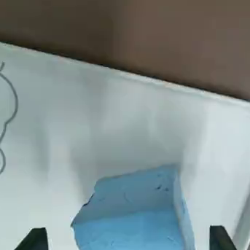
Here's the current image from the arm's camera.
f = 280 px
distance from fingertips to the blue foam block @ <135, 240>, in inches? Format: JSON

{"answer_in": 0.5}

